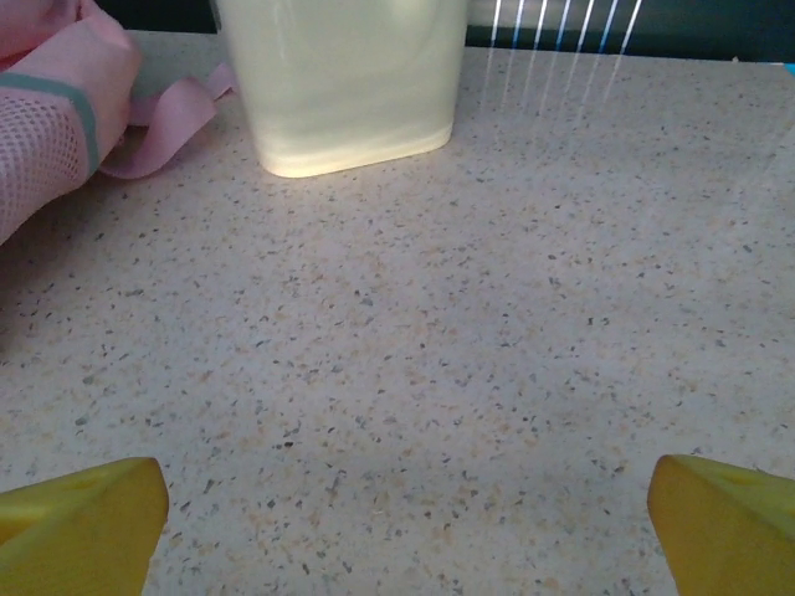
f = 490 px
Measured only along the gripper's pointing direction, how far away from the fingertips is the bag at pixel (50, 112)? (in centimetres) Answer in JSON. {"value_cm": 13.9}
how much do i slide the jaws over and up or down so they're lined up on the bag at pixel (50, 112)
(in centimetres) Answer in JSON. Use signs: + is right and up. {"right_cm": -14.3, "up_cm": 5.5}
